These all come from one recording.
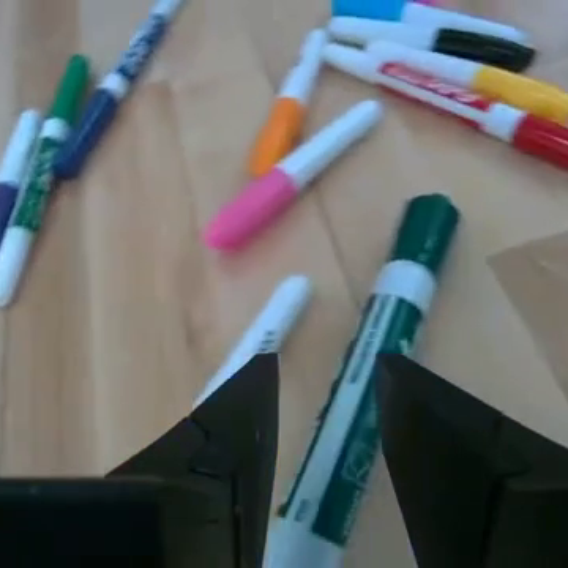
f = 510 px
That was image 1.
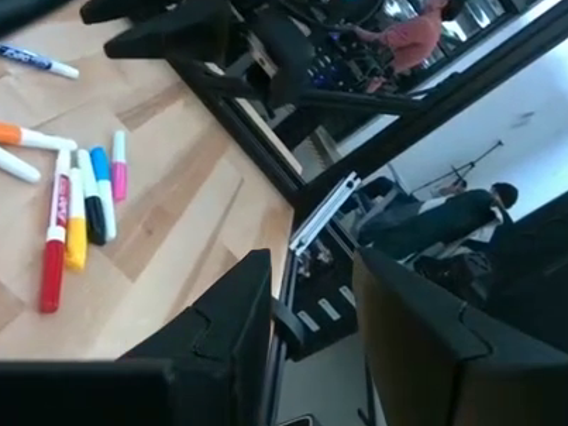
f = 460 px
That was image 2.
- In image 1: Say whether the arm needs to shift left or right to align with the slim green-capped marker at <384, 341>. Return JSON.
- {"estimate": "right"}
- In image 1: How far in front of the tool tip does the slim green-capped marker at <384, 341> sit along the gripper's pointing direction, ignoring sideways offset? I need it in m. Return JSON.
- {"estimate_m": 0.027}
